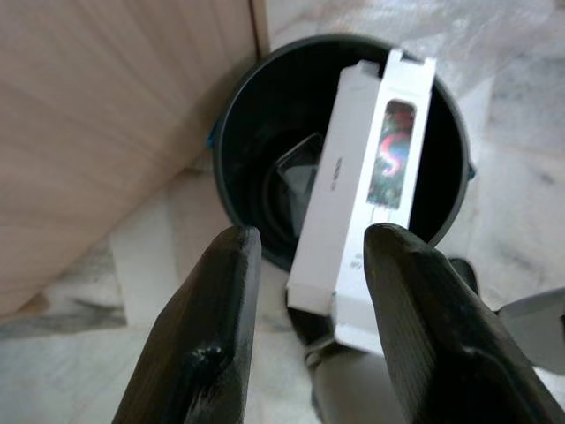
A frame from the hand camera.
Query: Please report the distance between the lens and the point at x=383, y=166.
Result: About 0.388 meters
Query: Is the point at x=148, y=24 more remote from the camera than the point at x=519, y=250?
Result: No
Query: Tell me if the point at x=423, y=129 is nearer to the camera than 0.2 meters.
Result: No
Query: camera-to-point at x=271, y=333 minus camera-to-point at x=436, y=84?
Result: About 0.219 meters
